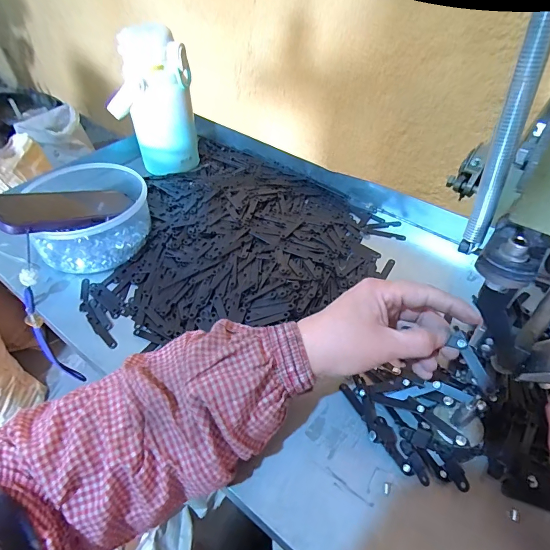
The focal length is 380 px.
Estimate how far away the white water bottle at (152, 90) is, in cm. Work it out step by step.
Edge pixels: (143, 23), (159, 175)
Physical size ≈ 22.3 cm
Size in the image = √((159 - 143)² + (175 - 23)²) = 153 px
Distance from the camera = focal length × physical size / size in the image = 380 × 22.3 / 153 = 55.4 cm
